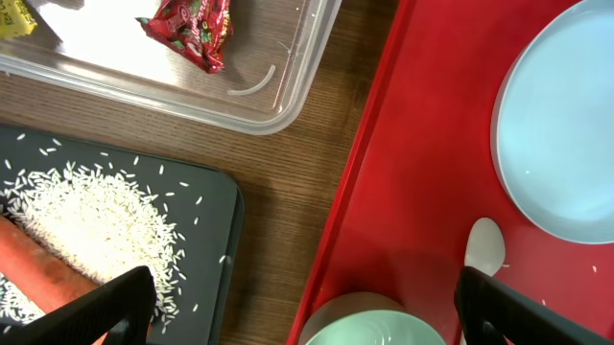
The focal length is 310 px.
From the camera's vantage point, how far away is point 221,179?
229mm

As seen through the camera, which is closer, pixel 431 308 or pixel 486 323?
pixel 486 323

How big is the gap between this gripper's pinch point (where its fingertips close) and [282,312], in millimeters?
179

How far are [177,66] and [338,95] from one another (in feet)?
0.381

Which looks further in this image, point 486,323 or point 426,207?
point 426,207

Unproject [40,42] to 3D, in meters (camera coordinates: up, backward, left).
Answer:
(0.088, -0.207, 0.179)

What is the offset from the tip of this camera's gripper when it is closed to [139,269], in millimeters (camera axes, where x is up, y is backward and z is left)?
(6, 6, 47)

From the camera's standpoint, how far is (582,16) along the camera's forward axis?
0.740 feet

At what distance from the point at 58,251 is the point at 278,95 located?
0.644ft

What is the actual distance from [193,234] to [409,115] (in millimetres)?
185

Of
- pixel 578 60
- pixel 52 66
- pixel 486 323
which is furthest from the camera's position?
pixel 578 60

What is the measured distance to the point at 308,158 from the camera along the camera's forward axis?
236mm

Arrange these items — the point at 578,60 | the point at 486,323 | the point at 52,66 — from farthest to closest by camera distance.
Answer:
1. the point at 578,60
2. the point at 52,66
3. the point at 486,323

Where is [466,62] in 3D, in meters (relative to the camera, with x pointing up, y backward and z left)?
(0.083, -0.232, -0.120)

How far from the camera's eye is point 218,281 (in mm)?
240

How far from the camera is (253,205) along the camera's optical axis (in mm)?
238

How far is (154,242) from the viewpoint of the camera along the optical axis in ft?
0.754

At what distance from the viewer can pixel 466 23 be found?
8.96 inches

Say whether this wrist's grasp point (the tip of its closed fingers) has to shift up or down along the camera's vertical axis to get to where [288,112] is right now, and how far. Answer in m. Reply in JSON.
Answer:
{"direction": "up", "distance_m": 0.078}

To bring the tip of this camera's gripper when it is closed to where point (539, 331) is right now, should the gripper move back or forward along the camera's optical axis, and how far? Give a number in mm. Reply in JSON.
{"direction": "back", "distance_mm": 33}

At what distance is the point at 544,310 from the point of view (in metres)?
0.067

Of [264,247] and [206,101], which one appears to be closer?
[206,101]

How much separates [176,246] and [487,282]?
8.35 inches

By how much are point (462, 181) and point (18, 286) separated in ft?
1.073

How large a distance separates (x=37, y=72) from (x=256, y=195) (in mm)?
170

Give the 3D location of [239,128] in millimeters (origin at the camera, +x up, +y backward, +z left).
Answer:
(32, -226, 49)

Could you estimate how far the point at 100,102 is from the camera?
0.216 metres
